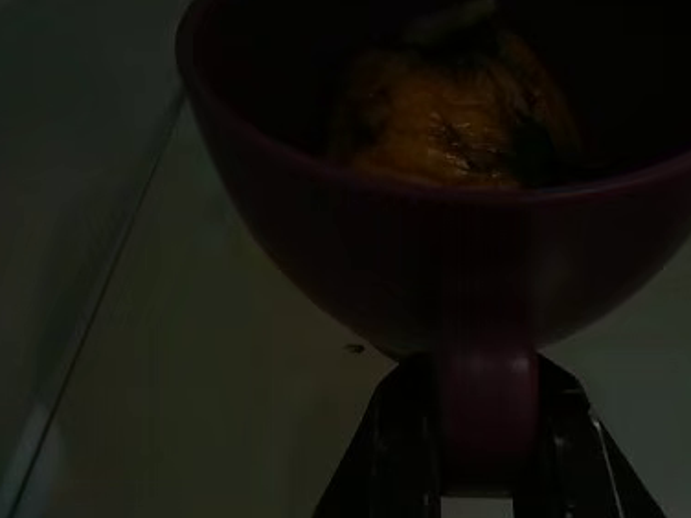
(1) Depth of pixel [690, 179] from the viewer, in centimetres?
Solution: 8.7 centimetres.
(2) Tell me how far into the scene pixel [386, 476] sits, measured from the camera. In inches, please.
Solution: 3.1 inches.
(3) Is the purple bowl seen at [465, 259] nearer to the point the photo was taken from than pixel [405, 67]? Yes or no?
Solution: Yes.
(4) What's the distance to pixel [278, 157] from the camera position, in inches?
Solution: 3.5 inches.
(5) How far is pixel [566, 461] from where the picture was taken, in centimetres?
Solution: 7.7 centimetres.
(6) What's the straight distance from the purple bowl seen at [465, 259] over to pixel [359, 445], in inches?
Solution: 1.0 inches.
